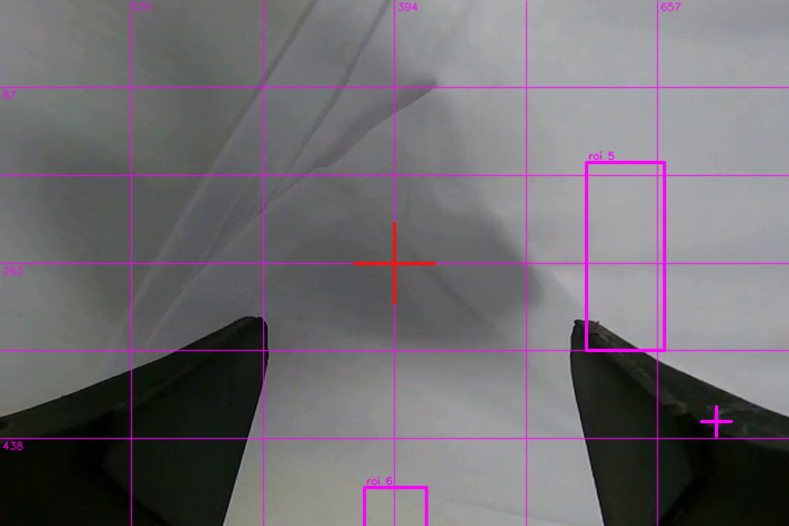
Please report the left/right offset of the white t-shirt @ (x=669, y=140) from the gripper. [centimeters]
right 7.6 cm

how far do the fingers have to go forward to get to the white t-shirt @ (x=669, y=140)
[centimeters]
5.5 cm

